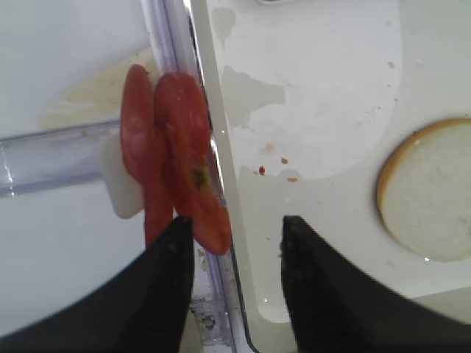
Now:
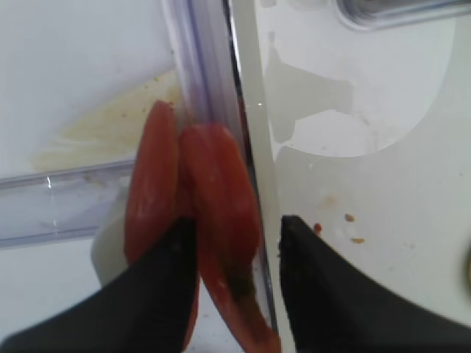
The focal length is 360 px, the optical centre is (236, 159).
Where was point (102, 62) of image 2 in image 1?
[96, 41]
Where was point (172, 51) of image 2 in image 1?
[148, 33]
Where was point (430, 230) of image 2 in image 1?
[344, 169]
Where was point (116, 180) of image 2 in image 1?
[106, 134]
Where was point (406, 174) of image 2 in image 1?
[322, 125]
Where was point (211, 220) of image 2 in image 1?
[179, 132]
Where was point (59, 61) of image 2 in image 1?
[64, 40]
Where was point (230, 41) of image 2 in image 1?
[190, 25]
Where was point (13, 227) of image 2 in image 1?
[20, 177]
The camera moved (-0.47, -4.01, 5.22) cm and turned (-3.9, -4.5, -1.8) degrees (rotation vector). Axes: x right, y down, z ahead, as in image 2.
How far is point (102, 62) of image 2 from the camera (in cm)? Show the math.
In image 1: (96, 41)
Lens distortion: small
With the camera's turn undone = (96, 41) rotated by (3.9, 4.5, 1.8) degrees = (129, 13)
Shift in y = 13 - 62 = -49 px
Pixels from centre = 13 - 159 = -146 px
Depth = (focal length * move down - pixels from centre * move ahead) / shift = (360 * (-4.01) - (-146) * 5.22) / (-49) = (-1443.6 - (-762.12)) / (-49) = -681.48 / (-49) = 13.9 cm
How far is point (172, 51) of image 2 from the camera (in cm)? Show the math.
In image 1: (148, 33)
Lens distortion: small
With the camera's turn undone = (148, 33) rotated by (3.9, 4.5, 1.8) degrees = (180, 5)
Shift in y = 5 - 51 = -46 px
Pixels from centre = 5 - 159 = -154 px
Depth = (focal length * move down - pixels from centre * move ahead) / shift = (360 * (-4.01) - (-154) * 5.22) / (-46) = (-1443.6 - (-803.88)) / (-46) = -639.72 / (-46) = 13.9 cm
